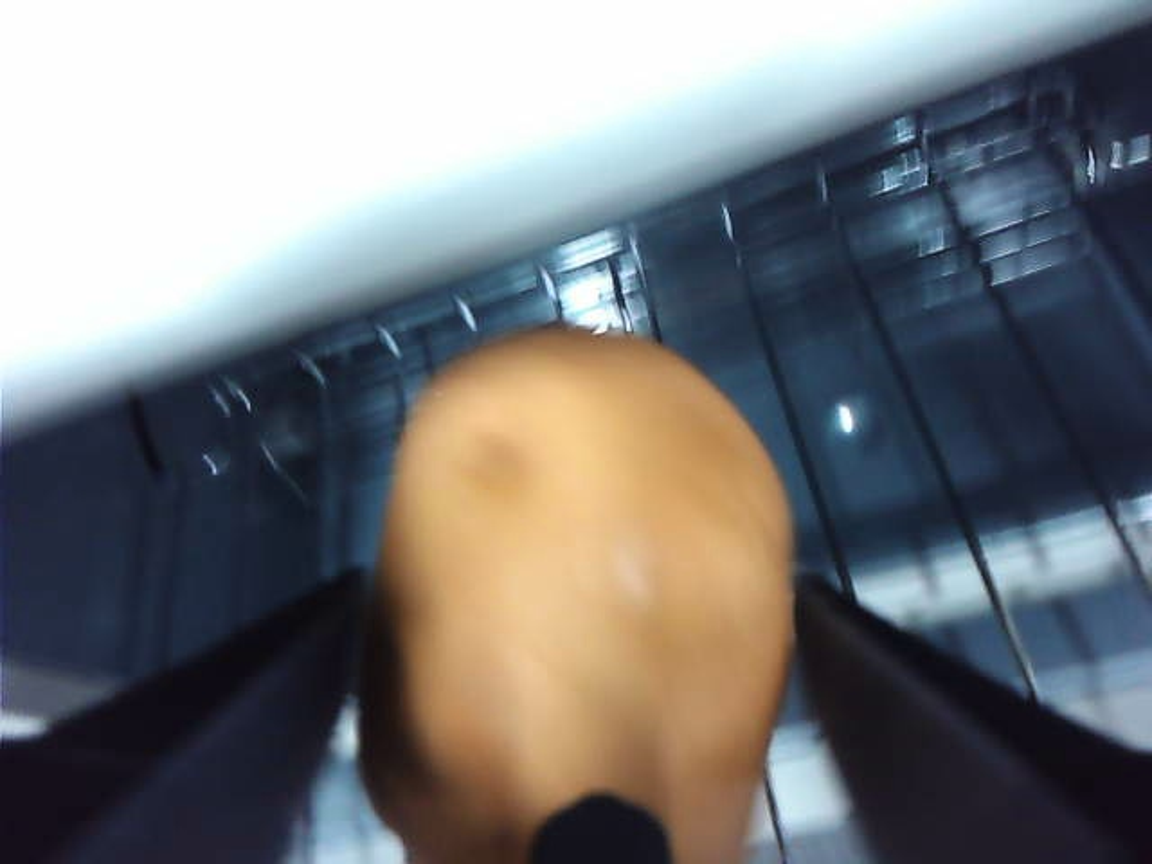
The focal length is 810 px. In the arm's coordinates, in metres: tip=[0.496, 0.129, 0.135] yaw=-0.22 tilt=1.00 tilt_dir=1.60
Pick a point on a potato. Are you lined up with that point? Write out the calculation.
Potato: pixel (585, 603)
Spot straight below the gripper: (589, 585)
Gap right in the picture ≈ 0.012 m
Gap up in the picture ≈ -0.018 m
Picture right, in the arm's axes = (cos(yaw), sin(yaw)) = (cos(-0.22), sin(-0.22)) = (0.976, -0.218)
Picture up, in the arm's axes = (-sin(yaw), cos(yaw)) = (0.218, 0.976)
Move = gap right · picture right + gap up · picture up = 0.012 · (0.976, -0.218) + (-0.018) · (0.218, 0.976) = (0.008, -0.020) m
New position = tip + move = (0.496, 0.129) + (0.008, -0.020) = (0.504, 0.109) m
Length of the move = √(0.008² + (-0.020)²) = 0.022 m
Lined up (within 0.02 m)? 0.022 ≥ 0.02, so no
